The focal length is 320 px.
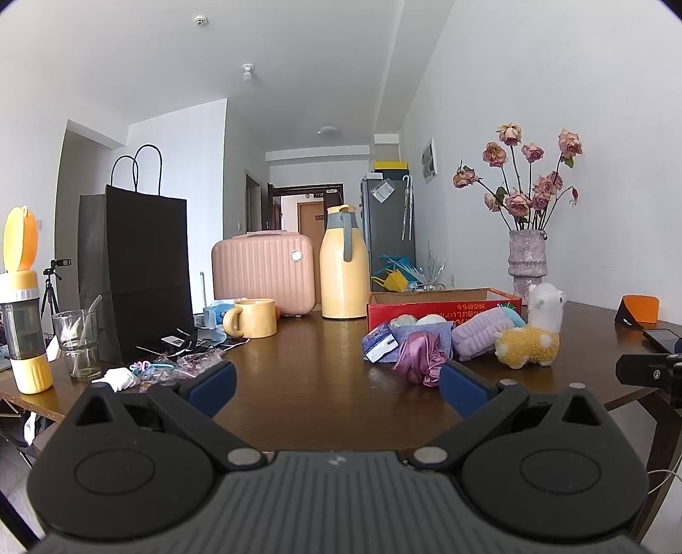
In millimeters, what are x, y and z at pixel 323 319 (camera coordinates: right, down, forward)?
(-45, 97, 881)

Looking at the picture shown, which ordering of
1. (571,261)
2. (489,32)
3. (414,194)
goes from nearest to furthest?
(571,261) < (489,32) < (414,194)

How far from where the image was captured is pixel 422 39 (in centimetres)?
187.9

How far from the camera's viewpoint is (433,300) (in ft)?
2.719

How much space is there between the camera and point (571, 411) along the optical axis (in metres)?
0.071

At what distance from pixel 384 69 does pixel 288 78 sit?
0.933 meters

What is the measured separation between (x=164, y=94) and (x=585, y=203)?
3.576 m

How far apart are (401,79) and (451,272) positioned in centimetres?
189.5

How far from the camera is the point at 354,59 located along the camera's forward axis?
234.9 cm

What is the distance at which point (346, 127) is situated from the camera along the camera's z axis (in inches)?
156.69

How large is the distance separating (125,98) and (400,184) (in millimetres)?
3231

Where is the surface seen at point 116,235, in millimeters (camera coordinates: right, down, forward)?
(-402, -87, 468)

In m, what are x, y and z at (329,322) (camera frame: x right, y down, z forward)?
(-0.025, 0.099, 0.822)

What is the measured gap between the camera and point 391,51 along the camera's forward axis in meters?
2.118

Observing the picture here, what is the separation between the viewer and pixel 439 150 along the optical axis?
2.330 metres

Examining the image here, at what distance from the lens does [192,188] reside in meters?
2.969

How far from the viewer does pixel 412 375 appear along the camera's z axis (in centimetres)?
37.4

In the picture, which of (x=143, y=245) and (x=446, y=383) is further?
(x=143, y=245)

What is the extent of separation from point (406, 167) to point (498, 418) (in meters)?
3.767

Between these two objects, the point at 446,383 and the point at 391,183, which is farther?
the point at 391,183

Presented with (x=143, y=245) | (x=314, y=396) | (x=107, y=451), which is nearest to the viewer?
(x=107, y=451)

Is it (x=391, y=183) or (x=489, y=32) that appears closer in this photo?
(x=489, y=32)

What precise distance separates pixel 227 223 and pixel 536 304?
10.437 ft
